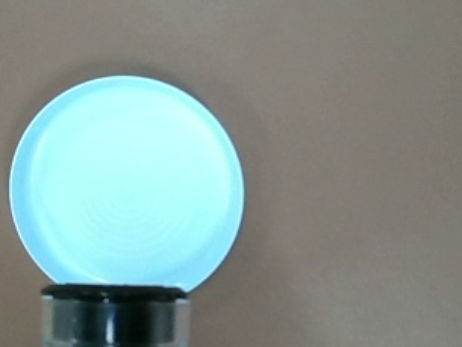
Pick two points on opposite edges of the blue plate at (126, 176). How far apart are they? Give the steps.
True size ≈ 18.5 cm
Edges: (11, 174), (243, 188)
Apparent size = √((243 − 11)² + (188 − 174)²) = 232 px
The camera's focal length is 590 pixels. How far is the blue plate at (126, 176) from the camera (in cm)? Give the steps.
Distance = focal length × true size / apparent size = 590 × 18.5 / 232 = 47.0 cm
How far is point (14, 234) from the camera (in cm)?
50.0
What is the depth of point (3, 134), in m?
0.479
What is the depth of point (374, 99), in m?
0.452
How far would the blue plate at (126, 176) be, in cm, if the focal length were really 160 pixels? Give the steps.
Distance = focal length × true size / apparent size = 160 × 18.5 / 232 = 12.8 cm
